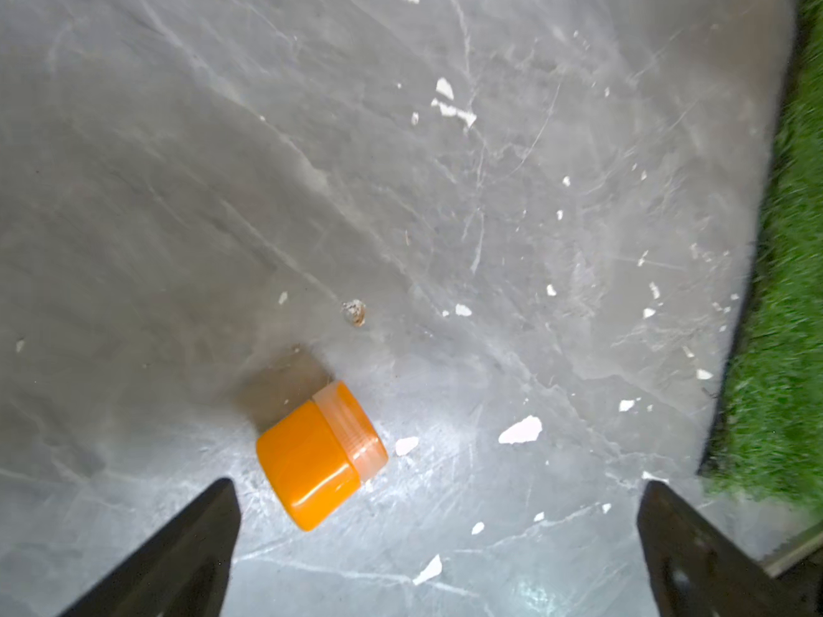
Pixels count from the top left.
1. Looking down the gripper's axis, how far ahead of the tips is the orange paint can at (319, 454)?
About 0.031 m.
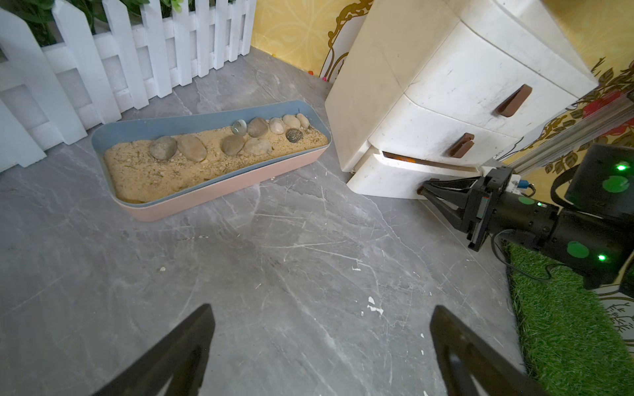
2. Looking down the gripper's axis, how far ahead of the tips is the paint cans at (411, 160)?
About 0.272 m.
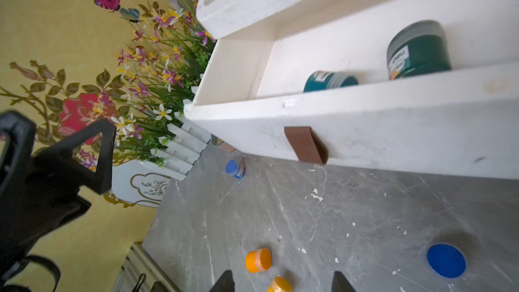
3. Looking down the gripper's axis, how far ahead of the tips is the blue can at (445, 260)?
About 0.079 m.
